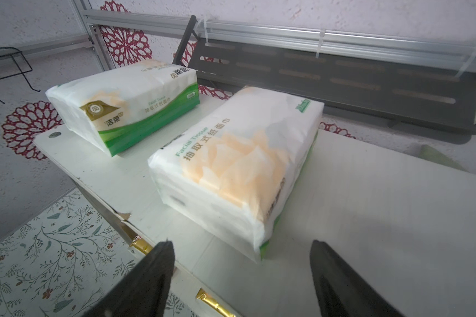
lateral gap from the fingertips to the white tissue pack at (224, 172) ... 0.4 in to the left
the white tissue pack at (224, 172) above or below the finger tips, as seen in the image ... above
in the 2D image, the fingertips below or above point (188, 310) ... above
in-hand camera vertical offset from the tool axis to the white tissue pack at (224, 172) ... 1.1 in up
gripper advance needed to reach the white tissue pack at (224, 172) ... 1.0 in
